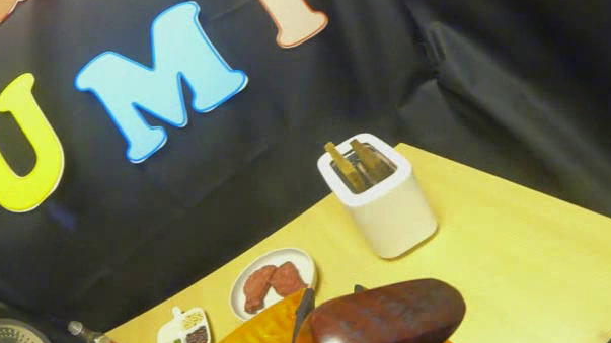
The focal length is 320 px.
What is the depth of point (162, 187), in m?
0.706
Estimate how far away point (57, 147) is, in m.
0.546
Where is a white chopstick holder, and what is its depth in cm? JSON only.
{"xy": [381, 200], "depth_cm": 46.3}
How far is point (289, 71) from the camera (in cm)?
80.3
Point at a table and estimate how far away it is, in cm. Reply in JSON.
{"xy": [546, 262], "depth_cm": 36.7}
